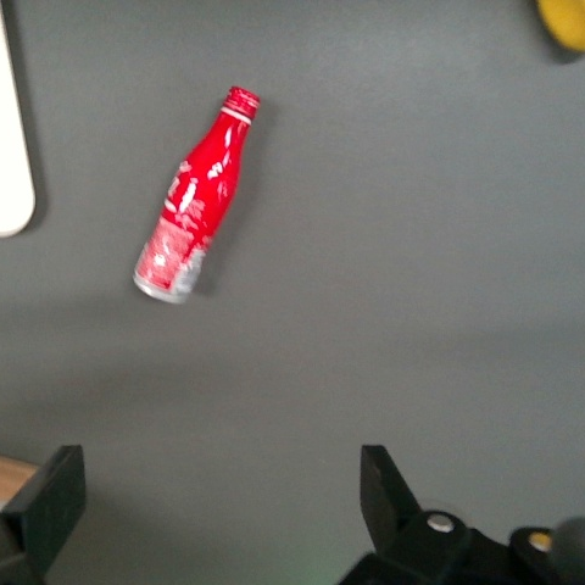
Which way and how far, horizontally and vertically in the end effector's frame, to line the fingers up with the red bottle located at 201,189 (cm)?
left by 2.8 cm; up by 10.7 cm
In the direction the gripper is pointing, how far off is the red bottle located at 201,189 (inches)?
~9.3 in
